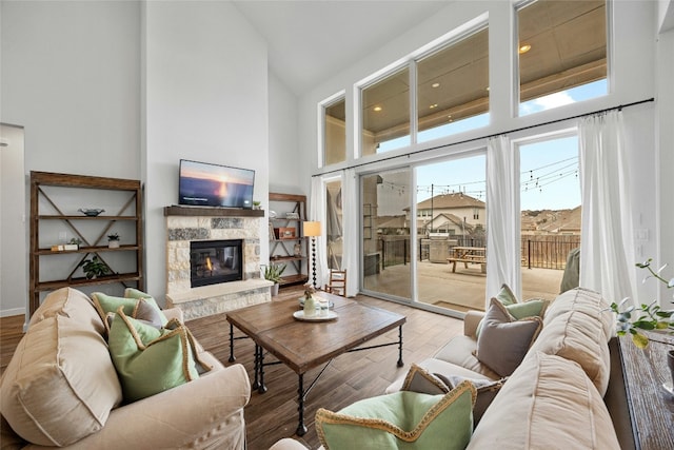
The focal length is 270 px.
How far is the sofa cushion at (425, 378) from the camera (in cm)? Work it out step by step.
Opposite edges: (408, 369), (450, 391)
True span ≈ 16.8 cm
Apparent span = √((450 - 408)² + (391 - 369)²) = 47 px
Distance = focal length · true span / apparent span = 270 · 16.8 / 47 = 96.5 cm
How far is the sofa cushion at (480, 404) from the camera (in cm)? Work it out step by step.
Opposite edges: (438, 378), (507, 378)
True span ≈ 24.4 cm
Apparent span = 507 - 438 = 69 px
Distance = focal length · true span / apparent span = 270 · 24.4 / 69 = 95.5 cm
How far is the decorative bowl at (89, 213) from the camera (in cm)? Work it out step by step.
Opposite edges: (78, 211), (105, 211)
True span ≈ 34.8 cm
Apparent span = 105 - 78 = 27 px
Distance = focal length · true span / apparent span = 270 · 34.8 / 27 = 348.0 cm
